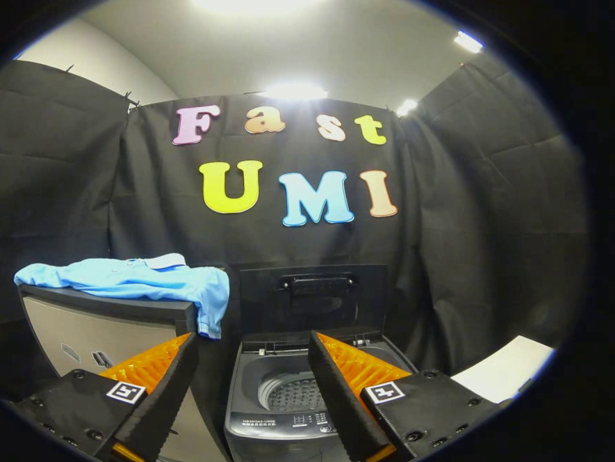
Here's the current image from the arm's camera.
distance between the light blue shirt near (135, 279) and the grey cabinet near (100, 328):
0.104 m
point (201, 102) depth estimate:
1.071 m
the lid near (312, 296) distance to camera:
0.479 m
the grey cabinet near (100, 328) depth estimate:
0.185 m
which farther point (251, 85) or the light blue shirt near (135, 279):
point (251, 85)
